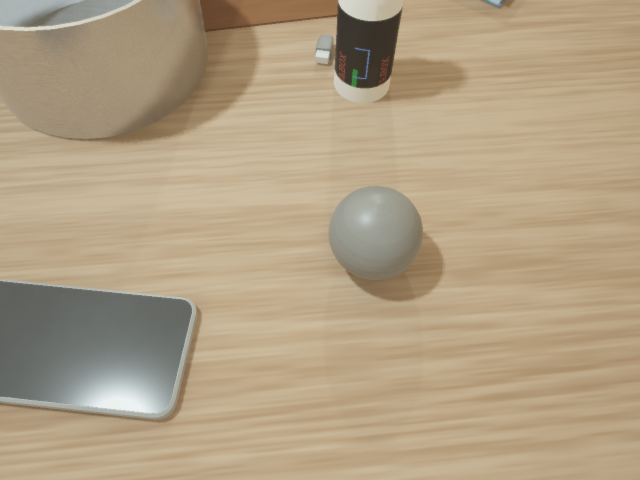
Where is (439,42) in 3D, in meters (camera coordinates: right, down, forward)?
(0.102, -0.168, 0.452)

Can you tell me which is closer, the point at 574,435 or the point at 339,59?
the point at 574,435

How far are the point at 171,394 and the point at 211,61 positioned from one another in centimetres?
27.4

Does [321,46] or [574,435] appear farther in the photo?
[321,46]

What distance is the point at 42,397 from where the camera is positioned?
28.7 centimetres

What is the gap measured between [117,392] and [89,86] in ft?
0.65

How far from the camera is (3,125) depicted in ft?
1.30

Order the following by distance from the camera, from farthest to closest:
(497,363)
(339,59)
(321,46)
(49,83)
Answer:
(321,46) → (339,59) → (49,83) → (497,363)

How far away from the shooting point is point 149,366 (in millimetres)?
296

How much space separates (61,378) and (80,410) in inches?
0.83

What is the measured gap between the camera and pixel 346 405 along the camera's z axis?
0.29 meters

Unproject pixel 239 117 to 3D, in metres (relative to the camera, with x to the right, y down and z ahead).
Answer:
(-0.061, -0.093, 0.405)

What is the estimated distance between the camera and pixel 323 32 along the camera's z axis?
457mm

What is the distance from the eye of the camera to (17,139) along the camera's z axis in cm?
39.0

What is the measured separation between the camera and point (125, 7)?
12.51 inches

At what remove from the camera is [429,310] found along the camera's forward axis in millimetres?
326

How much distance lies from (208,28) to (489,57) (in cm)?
23.9
